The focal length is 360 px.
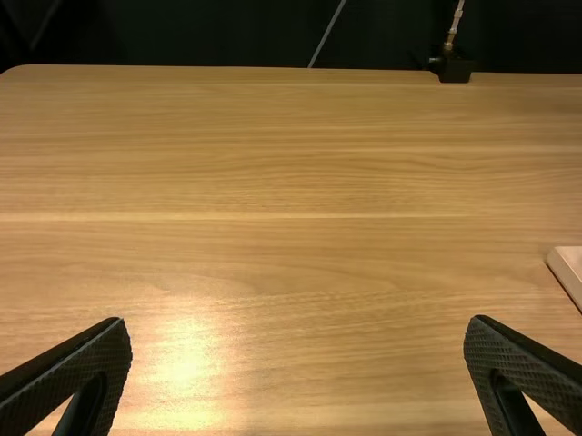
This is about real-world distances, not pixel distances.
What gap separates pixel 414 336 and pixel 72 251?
26.0 centimetres

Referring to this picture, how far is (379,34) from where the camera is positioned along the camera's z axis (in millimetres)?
597

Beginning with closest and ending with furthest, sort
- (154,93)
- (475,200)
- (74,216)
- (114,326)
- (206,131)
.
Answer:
(114,326)
(74,216)
(475,200)
(206,131)
(154,93)

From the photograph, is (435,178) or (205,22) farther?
(205,22)

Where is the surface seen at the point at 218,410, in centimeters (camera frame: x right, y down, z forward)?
(-4.1, 10.7, 19.4)

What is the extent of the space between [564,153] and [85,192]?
51.3cm

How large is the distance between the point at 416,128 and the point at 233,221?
26.7cm

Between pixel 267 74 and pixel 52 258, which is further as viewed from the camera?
pixel 267 74

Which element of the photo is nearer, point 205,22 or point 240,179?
point 240,179

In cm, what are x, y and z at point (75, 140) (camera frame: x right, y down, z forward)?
(-24.4, -8.5, 39.4)

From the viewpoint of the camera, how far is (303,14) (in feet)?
1.87

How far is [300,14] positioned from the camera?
1.870 feet

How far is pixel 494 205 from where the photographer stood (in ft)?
1.09

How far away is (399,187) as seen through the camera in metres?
0.35

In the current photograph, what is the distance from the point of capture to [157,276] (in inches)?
10.22

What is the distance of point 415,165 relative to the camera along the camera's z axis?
377 mm

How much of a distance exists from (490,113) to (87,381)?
1.761 ft

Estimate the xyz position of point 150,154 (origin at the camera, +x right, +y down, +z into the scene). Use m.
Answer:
(-0.153, -0.065, 0.377)

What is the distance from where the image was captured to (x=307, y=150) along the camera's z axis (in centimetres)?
39.3

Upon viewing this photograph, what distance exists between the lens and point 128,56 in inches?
23.07

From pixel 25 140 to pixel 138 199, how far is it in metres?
0.18

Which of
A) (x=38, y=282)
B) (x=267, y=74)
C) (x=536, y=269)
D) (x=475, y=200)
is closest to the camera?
(x=38, y=282)

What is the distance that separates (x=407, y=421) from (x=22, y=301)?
25.8 centimetres
